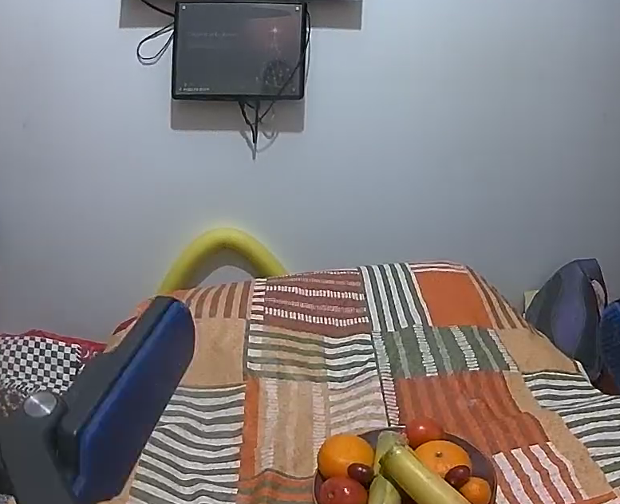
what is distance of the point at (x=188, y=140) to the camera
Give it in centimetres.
144 centimeters.

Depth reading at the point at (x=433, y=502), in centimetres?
42 centimeters.

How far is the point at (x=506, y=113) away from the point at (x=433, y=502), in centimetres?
141 centimeters.

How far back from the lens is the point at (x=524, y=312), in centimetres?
177 centimeters.

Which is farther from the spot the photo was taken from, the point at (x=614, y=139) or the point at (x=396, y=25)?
The point at (x=614, y=139).

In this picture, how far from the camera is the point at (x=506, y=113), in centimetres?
151 centimeters.

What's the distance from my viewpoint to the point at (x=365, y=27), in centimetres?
138 centimeters.

